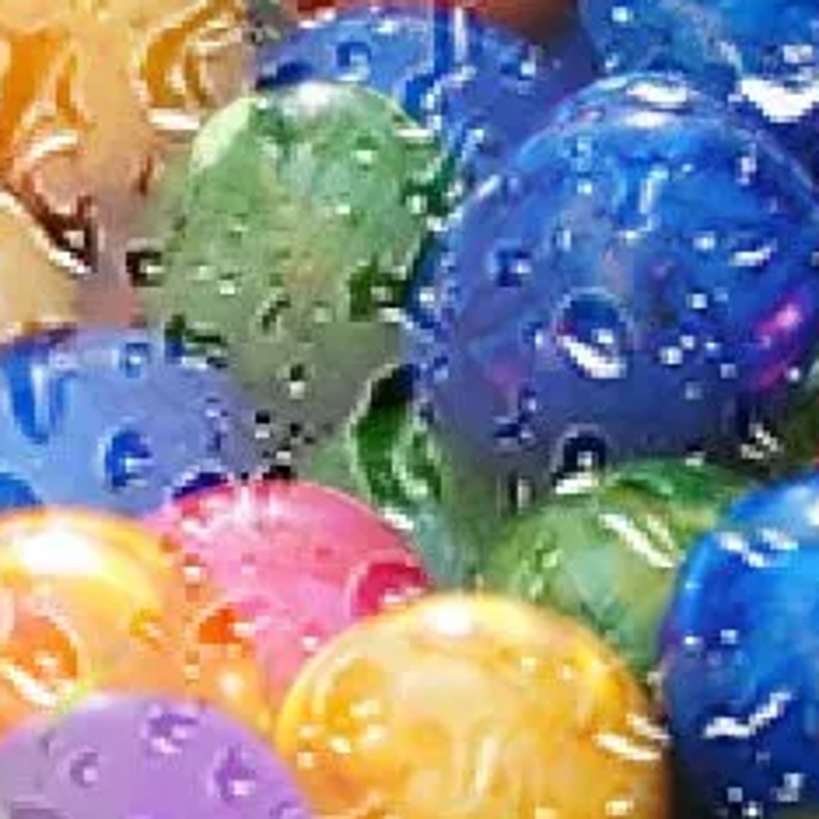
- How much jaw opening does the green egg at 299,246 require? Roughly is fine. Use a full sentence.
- From the image, the width of the green egg at 299,246 is estimated at 5 centimeters.
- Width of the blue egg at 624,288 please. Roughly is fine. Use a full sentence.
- The estimated width of the blue egg at 624,288 is 4 centimeters.
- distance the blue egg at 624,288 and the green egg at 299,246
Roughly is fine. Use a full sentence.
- The Euclidean distance from the blue egg at 624,288 to the green egg at 299,246 measures 5 centimeters.
